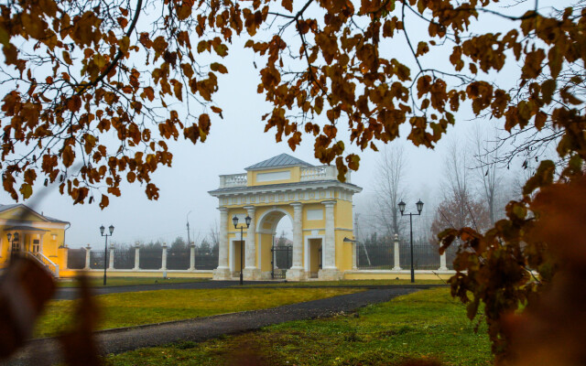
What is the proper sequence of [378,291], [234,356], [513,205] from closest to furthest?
[234,356]
[513,205]
[378,291]

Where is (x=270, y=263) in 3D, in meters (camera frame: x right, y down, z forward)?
(-1.50, 5.35, 31.88)

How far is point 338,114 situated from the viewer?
5.38 metres

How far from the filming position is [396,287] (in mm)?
18531

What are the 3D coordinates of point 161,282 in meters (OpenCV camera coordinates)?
(-7.64, 5.78, 27.77)

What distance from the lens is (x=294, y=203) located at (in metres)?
29.7

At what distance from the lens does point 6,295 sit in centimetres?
53

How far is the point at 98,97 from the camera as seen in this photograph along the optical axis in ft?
17.6

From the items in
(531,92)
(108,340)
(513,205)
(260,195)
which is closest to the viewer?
(513,205)

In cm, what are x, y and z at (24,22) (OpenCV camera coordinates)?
(-133, -79, 236)

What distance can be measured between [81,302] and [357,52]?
4.20m

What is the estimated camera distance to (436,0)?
13.7 feet

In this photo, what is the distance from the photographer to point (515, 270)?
6.80ft

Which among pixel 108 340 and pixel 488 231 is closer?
pixel 488 231

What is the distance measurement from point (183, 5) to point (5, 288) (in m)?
4.52

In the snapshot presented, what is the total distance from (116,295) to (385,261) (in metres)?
17.4

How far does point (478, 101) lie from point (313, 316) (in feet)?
21.5

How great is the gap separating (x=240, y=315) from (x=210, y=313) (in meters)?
0.84

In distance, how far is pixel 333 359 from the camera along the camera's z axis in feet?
17.4

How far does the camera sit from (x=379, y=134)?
5262 millimetres

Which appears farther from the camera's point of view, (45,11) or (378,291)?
(378,291)

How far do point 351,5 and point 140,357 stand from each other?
4685 millimetres

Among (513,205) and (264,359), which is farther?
(513,205)
